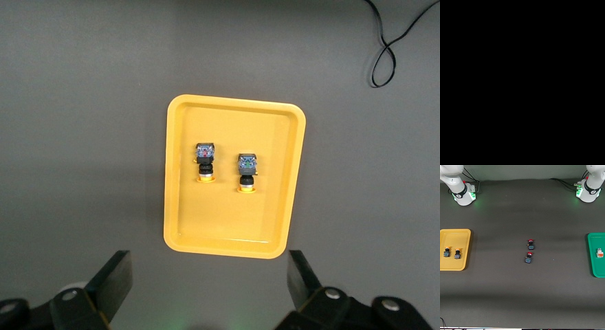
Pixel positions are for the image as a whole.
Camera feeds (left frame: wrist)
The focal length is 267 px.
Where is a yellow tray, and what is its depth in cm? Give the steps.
Pixel: (275, 124)
Opposite edges: (224, 255), (238, 99)
Size in pixels = √((238 − 224)² + (255 − 99)²) = 157 px
Physical size ≈ 33.1 cm
Distance from the camera = focal length × physical size / size in pixels = 267 × 33.1 / 157 = 56.3 cm
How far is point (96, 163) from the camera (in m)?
0.563
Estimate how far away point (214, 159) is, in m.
0.551
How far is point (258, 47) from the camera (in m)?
0.497
